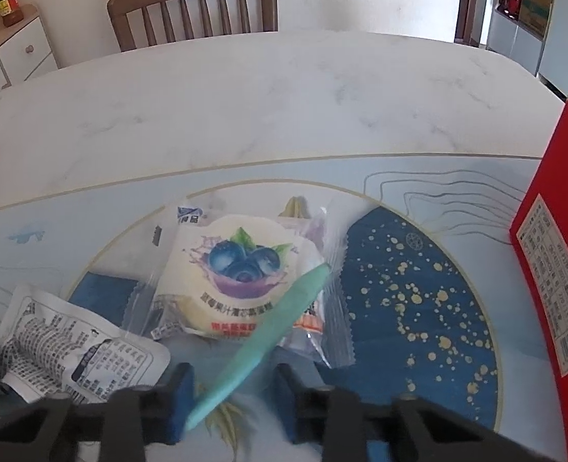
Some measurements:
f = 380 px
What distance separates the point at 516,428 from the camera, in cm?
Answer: 14.7 cm
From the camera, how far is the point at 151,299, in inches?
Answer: 7.8 in
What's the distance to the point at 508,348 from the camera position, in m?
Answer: 0.177 m
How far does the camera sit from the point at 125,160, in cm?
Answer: 28.7 cm
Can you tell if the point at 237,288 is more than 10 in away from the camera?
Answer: no
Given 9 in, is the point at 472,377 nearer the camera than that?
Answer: yes
